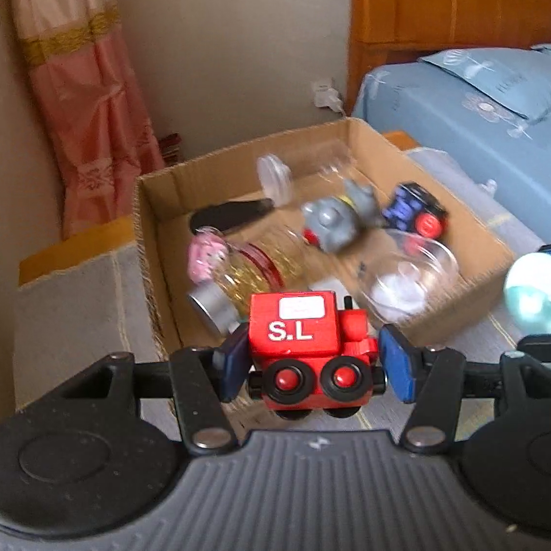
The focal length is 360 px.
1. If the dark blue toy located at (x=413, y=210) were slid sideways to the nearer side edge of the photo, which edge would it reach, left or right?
right
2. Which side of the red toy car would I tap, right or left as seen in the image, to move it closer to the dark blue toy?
left
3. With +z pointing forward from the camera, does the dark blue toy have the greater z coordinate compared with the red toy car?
yes
